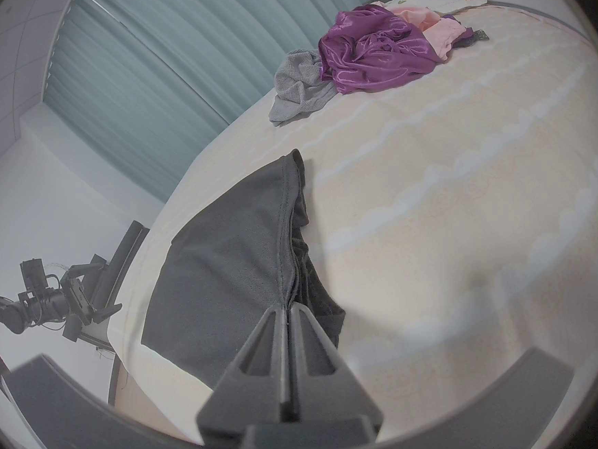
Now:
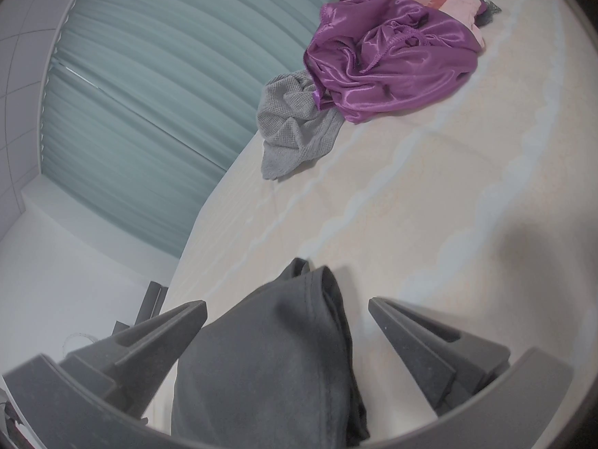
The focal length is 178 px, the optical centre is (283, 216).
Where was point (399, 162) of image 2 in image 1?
[356, 114]
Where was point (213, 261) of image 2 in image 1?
[212, 183]
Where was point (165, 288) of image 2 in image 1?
[146, 229]
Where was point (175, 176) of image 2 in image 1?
[178, 121]
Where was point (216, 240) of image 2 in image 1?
[215, 170]
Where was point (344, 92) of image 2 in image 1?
[338, 71]
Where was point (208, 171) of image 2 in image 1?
[211, 121]
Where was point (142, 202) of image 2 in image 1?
[139, 140]
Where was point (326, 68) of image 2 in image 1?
[331, 53]
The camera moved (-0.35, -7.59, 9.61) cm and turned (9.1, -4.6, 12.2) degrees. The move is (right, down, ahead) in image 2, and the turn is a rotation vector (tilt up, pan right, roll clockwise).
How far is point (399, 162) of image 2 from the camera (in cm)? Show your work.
In image 1: (356, 114)
Lens distortion: too large to triangulate
Estimated depth ≈ 11.7 cm
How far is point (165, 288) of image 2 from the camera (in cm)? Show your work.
In image 1: (146, 229)
Lens distortion: too large to triangulate
Estimated depth ≈ 195.3 cm
